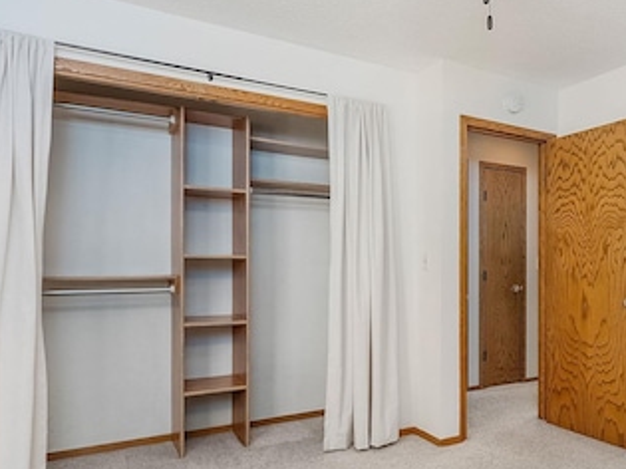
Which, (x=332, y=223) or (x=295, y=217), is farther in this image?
(x=295, y=217)

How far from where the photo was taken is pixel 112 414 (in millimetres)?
3411

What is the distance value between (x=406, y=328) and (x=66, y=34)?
243cm

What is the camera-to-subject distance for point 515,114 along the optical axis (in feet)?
11.6

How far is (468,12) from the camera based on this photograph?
2704 mm

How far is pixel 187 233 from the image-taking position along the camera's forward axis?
3.63 metres

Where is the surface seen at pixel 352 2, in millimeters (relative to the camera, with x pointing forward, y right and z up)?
(2744, 226, 1139)

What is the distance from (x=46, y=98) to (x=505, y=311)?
3.80 meters

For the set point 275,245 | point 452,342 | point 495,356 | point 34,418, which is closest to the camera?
point 34,418

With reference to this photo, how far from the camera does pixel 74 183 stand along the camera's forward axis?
341 centimetres

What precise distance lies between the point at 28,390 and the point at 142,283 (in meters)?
0.96

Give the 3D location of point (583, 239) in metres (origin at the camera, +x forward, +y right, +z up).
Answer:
(3.24, 1.78, -0.03)

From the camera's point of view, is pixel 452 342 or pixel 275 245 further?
pixel 275 245

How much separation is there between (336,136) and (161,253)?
1292 mm

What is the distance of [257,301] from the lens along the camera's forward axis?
380cm

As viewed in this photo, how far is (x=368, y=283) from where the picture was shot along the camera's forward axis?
3276mm

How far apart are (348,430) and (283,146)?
74.1 inches

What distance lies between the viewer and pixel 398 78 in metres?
3.61

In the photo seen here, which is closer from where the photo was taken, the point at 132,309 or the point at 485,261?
the point at 132,309

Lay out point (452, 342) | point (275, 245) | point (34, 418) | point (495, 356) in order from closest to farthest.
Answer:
point (34, 418) → point (452, 342) → point (275, 245) → point (495, 356)

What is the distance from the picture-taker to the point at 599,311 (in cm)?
309

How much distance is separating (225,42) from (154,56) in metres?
0.39

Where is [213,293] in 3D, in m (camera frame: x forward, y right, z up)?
(3.66, -0.60, -0.40)
